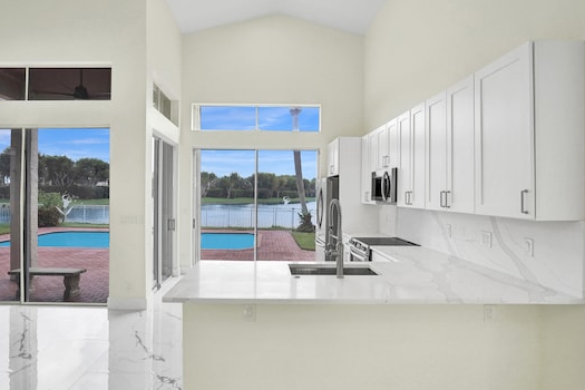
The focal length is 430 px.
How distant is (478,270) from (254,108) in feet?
15.8

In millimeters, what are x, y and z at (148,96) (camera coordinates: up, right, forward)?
(1158, -1690, 4949)

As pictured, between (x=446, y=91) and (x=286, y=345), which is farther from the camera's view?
(x=446, y=91)

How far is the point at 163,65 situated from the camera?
5.63 m

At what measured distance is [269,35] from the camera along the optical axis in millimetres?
6986

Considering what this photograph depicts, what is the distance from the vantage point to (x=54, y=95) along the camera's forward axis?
4897 millimetres

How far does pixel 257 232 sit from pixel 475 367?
4.76m

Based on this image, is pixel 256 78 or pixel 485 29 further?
pixel 256 78

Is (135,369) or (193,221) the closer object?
(135,369)

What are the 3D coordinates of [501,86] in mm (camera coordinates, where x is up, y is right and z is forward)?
(585, 1124, 2374)

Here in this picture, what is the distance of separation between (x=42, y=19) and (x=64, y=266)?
9.50 ft

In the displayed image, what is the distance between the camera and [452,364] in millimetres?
2536

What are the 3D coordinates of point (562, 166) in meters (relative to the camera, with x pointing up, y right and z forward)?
(0.14, 1.31, 2.16)

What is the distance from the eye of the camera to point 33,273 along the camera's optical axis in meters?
4.93

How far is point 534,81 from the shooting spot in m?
2.13

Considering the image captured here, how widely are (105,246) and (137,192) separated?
0.78m

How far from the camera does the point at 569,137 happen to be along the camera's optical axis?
7.09 feet

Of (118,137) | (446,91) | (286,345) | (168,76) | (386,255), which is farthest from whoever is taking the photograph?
(168,76)

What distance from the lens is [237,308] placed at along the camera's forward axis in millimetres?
2485

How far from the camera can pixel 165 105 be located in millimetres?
6288

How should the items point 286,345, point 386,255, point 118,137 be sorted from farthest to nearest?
point 118,137
point 386,255
point 286,345

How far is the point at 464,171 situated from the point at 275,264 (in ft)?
4.58

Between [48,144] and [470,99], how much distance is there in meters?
4.57
